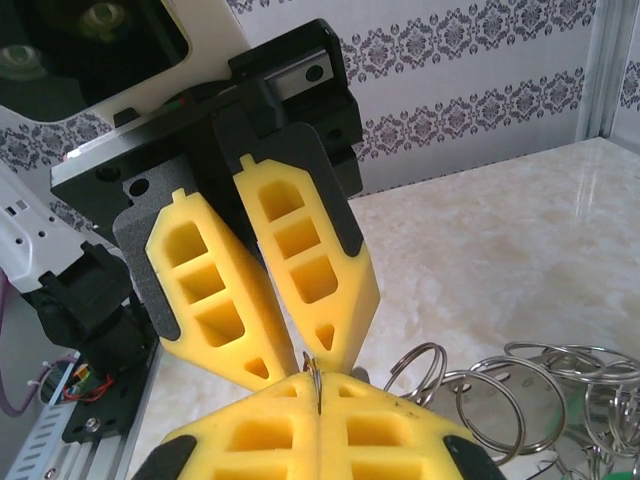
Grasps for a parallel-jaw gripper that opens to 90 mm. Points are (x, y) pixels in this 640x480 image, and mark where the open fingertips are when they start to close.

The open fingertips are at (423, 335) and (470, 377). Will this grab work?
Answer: No

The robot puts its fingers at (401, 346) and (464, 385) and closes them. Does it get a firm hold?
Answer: Yes

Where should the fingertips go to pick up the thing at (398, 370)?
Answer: [[381, 368], [460, 369]]

